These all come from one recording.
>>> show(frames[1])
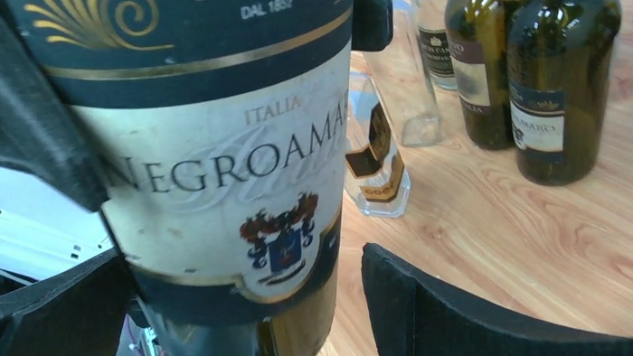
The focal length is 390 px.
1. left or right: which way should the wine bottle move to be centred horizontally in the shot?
right
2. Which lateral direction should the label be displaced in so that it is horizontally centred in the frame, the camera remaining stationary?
left
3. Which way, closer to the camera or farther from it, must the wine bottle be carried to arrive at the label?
farther
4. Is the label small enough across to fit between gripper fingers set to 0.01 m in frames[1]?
no
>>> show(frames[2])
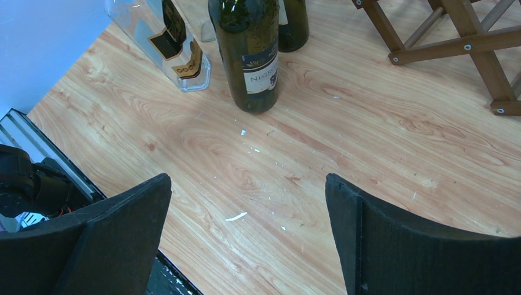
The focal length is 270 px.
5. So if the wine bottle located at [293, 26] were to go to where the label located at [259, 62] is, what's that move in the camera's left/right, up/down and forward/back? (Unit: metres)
0.056 m to the left, 0.089 m down, 0.094 m back
